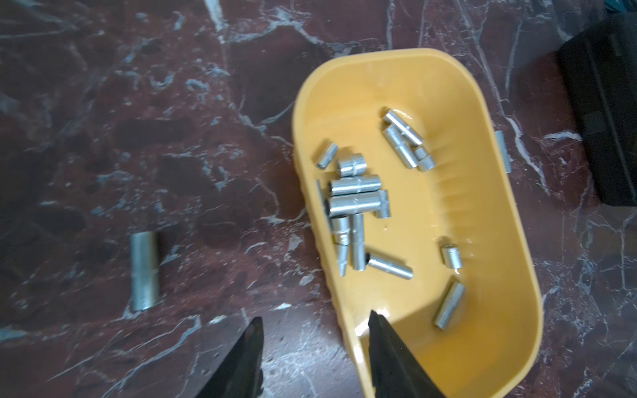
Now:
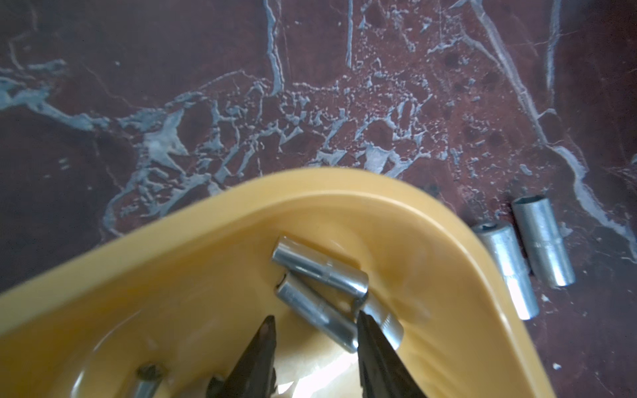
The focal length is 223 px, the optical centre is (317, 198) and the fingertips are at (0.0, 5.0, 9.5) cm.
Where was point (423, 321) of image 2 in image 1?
[450, 147]
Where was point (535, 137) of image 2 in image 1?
[498, 109]
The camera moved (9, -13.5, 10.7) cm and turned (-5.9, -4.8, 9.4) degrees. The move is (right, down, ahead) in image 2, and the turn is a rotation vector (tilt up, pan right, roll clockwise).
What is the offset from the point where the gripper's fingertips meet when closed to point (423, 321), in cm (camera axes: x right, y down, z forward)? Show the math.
Same point in image 1: (450, 147)
Lens distortion: small
Without the rotation = (450, 147) rotated by (5.9, 4.8, -9.4) degrees = (469, 94)
Shift in y = 94 − 321 = -227 px
Pixels from centre = 94 − 198 = -104 px
Depth = (focal length × move down − pixels from centre × move ahead) ÷ shift = (223 × (-13.5) − (-104) × 10.7) ÷ (-227) = (-3010.5 − (-1112.8)) ÷ (-227) = -1897.7 ÷ (-227) = 8.4 cm
Right of the camera ≈ 4.0 cm
Down from the camera ≈ 4.3 cm
Offset = (right, down, depth) − fingertips = (4.0, 4.3, 8.4) − (0.0, 5.0, 9.5) = (4.0, -0.7, -1.1) cm
Between the fingers? maybe
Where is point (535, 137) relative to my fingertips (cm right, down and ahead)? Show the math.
Same point in image 1: (498, 109)
Lens distortion: small, but non-square pixels can throw off triangulation
Depth ≈ 14.4 cm
Right of the camera ≈ 14.1 cm
Down from the camera ≈ -3.7 cm
Offset = (right, down, depth) − fingertips = (14.1, -3.7, 14.4) − (0.0, 5.0, 9.5) = (14.1, -8.7, 4.9) cm
Between the fingers? no
